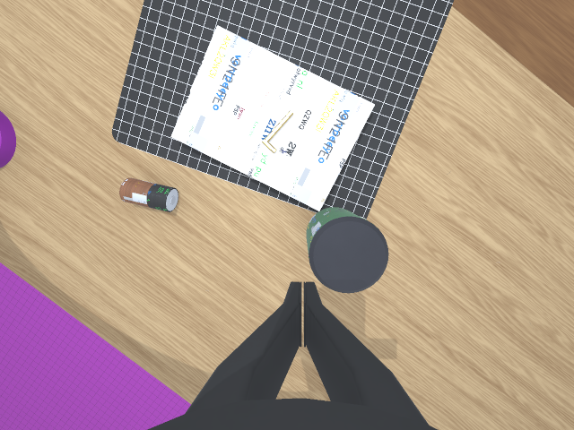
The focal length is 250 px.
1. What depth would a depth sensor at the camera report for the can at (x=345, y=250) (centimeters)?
In this image, the depth of the can at (x=345, y=250) is roughly 22.7 cm.
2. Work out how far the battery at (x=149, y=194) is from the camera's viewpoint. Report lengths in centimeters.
The depth of the battery at (x=149, y=194) is 31.1 cm.
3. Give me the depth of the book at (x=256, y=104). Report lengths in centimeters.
The distance between the lens and the book at (x=256, y=104) is 30.0 cm.
